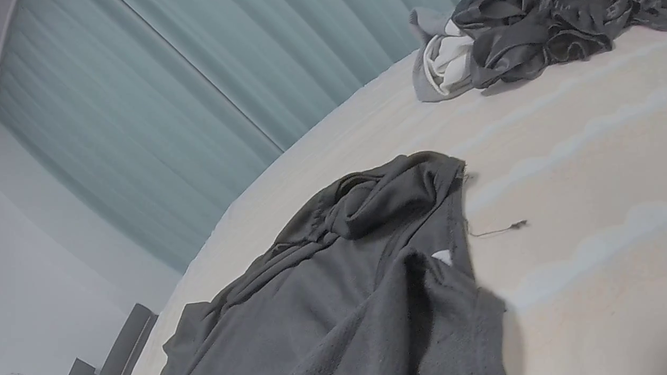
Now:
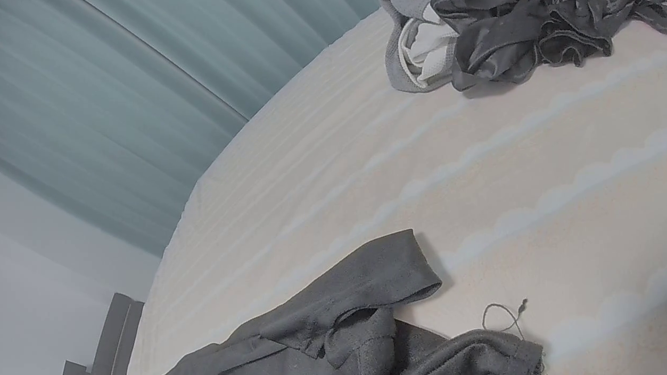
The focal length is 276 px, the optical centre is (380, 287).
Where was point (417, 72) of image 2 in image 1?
[440, 80]
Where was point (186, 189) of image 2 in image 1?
[218, 212]
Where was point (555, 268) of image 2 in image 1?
[572, 194]
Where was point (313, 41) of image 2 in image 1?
[351, 82]
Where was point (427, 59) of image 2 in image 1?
[449, 68]
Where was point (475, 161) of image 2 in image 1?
[490, 134]
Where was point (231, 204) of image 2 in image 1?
[259, 212]
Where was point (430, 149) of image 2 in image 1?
[449, 134]
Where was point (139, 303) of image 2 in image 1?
[156, 315]
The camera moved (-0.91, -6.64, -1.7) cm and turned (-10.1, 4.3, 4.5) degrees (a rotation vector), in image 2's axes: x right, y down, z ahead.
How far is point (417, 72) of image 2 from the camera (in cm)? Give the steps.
In image 1: (440, 80)
Lens distortion: too large to triangulate
Depth by eye ≈ 26.0 cm
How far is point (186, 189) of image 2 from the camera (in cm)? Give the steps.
In image 1: (218, 212)
Lens distortion: too large to triangulate
Depth by eye ≈ 159.7 cm
